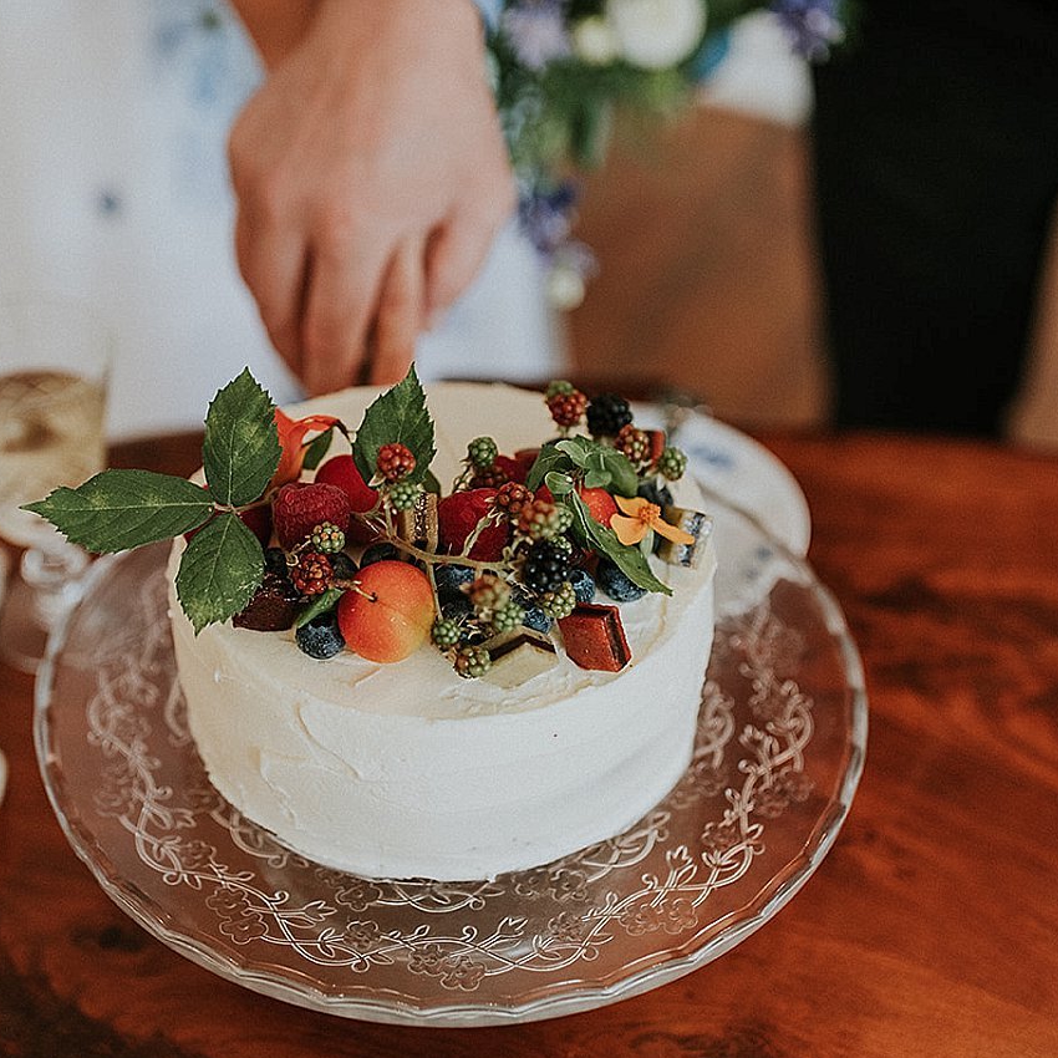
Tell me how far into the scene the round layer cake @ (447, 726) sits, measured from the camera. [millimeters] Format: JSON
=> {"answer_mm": 755}
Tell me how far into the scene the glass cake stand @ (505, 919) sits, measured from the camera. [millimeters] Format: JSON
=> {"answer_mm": 796}
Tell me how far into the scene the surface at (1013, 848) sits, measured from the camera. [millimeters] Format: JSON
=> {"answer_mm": 849}
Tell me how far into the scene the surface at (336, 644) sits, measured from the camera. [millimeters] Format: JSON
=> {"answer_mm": 767}
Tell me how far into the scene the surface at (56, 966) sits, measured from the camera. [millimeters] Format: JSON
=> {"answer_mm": 817}
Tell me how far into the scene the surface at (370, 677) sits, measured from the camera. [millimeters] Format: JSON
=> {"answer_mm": 768}
